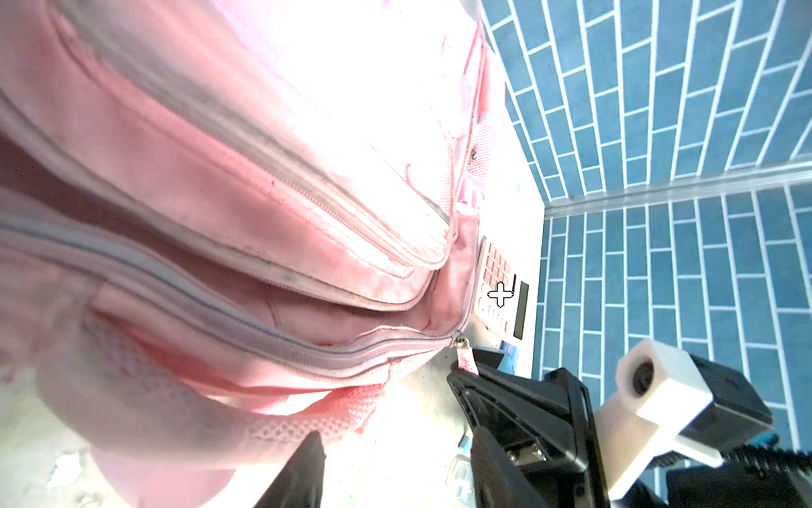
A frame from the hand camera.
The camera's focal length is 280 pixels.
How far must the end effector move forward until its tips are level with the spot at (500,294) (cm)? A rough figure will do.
32
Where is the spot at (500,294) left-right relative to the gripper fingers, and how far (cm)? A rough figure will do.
17 to the right
